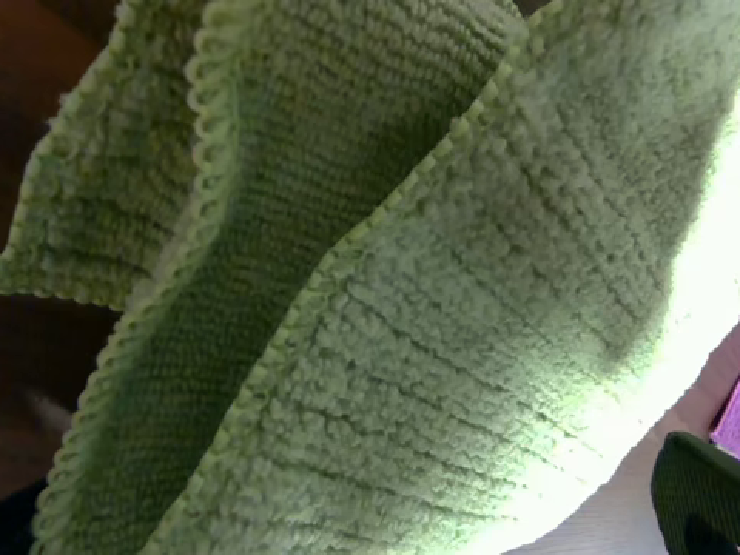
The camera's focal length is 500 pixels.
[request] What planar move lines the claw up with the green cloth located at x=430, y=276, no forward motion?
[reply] Right by 0.4 centimeters / up by 3.9 centimeters
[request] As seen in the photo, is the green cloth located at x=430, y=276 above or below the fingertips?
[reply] Above
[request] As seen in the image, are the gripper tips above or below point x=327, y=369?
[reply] Below
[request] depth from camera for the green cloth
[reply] 7.5 centimeters
